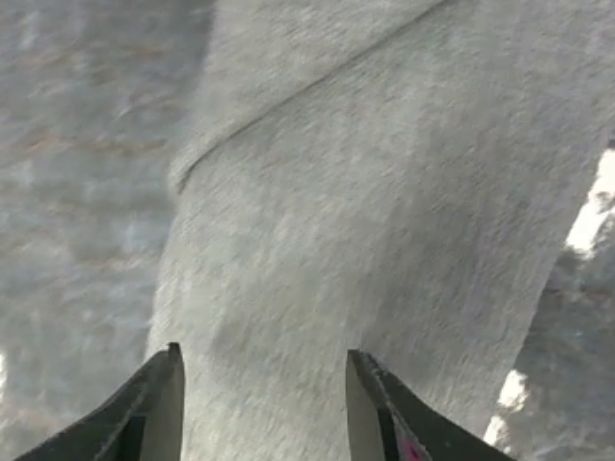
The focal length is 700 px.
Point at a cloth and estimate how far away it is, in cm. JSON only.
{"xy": [440, 16], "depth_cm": 14.5}
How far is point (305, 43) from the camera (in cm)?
15.2
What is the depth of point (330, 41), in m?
0.15
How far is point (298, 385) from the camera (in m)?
0.17
